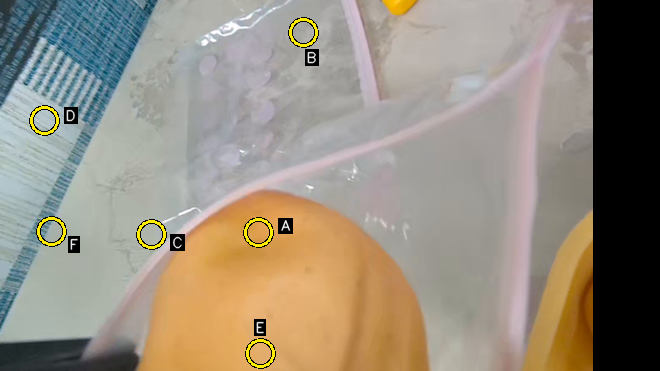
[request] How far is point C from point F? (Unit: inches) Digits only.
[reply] 8.1
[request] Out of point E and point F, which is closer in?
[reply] point E
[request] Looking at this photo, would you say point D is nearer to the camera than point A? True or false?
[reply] false
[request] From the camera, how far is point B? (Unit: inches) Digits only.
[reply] 17.1
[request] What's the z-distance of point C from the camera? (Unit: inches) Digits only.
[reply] 17.1
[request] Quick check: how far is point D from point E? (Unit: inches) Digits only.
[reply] 25.1
